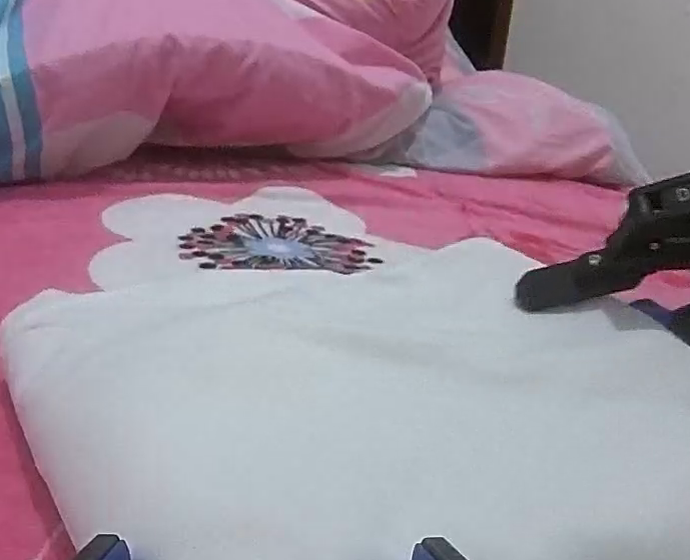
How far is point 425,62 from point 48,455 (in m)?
0.82

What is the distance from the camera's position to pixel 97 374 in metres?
0.22

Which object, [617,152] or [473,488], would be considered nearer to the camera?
[473,488]

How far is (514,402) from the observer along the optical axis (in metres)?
0.22

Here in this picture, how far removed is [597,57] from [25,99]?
1.76m

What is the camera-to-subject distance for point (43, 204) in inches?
20.03

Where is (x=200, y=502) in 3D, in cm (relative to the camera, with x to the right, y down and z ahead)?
(-3.3, 5.0, 16.2)

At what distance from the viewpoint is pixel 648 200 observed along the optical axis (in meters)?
0.27

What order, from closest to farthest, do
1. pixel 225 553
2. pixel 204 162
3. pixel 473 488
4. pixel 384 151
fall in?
pixel 225 553, pixel 473 488, pixel 204 162, pixel 384 151

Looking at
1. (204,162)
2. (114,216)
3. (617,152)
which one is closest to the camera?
(114,216)

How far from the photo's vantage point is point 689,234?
0.26m

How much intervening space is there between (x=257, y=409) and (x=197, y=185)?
1.339ft

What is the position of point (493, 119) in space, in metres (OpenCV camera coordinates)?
(0.179, -0.195, 0.875)

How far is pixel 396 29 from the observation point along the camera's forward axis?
841 mm

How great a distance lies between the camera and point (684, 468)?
0.633 feet

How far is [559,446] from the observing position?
0.20 m

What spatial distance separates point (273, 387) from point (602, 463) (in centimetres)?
9.5

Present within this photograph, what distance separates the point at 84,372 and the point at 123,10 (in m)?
0.43

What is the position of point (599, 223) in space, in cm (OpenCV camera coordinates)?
(24.9, -6.0, 70.3)

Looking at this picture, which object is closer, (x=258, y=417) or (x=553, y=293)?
(x=258, y=417)

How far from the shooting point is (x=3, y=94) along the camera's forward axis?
1.582ft

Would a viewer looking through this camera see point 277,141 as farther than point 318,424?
Yes

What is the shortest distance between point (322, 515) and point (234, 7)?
1.901 feet
